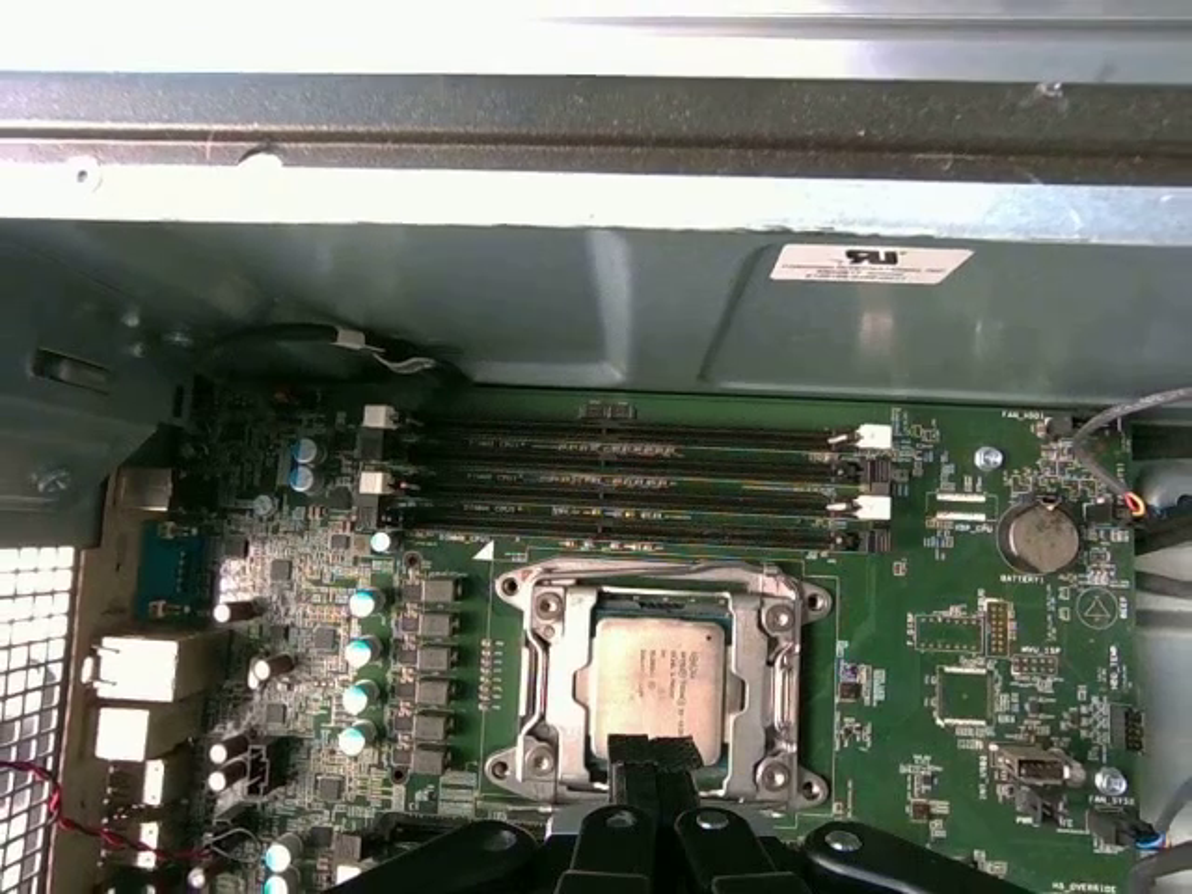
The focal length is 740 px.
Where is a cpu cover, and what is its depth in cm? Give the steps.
Pixel: (652, 593)
Opposite edges: (521, 676), (798, 689)
Apparent span = sqrt((798 - 521)^2 + (689 - 676)^2) = 277 px
True span ≈ 8.3 cm
Distance from the camera = focal length * true span / apparent span = 740 * 8.3 / 277 = 22.2 cm
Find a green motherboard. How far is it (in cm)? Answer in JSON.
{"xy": [969, 617], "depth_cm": 22.3}
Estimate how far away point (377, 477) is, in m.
0.218
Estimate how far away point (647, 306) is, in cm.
15.3
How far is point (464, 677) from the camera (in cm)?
22.9
